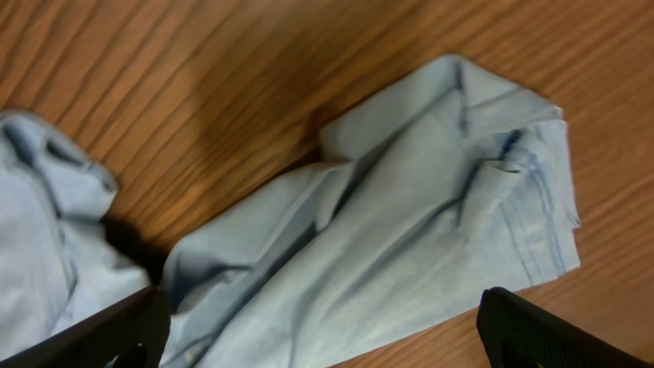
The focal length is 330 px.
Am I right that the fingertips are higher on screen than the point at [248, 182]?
no

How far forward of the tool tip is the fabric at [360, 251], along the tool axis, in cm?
8.6 centimeters

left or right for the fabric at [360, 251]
right

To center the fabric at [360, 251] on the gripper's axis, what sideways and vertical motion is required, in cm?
right by 2.0 centimeters; down by 4.5 centimeters

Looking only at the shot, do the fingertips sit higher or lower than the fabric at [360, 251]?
lower

